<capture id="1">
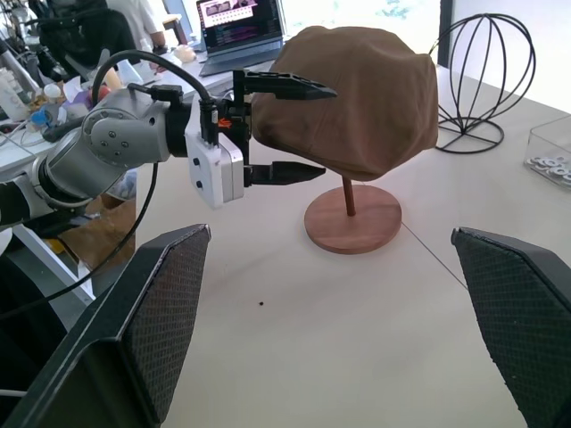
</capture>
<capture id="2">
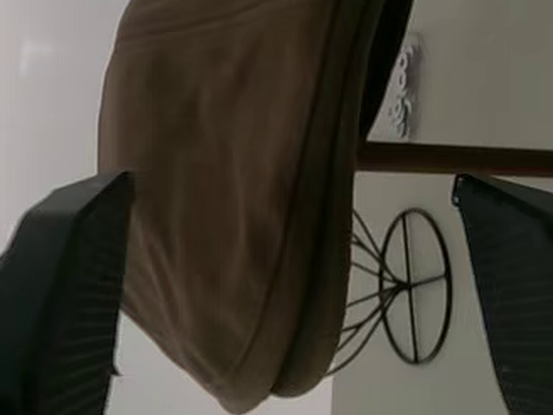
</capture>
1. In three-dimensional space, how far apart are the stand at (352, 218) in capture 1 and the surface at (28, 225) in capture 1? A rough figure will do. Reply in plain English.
Straight line: 408 mm.
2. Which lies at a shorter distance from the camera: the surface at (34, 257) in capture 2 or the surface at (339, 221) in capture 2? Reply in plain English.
It looks like the surface at (34, 257) in capture 2 is nearer.
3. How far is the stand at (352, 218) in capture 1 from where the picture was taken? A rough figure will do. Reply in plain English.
That's 524 mm.
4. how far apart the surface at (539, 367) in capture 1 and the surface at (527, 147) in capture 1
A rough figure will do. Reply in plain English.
About 645 mm.
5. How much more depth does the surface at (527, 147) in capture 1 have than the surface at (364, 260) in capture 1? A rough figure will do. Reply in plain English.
Roughly 116 mm farther from the camera.
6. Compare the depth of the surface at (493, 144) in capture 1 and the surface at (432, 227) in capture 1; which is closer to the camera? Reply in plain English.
The surface at (432, 227) in capture 1.
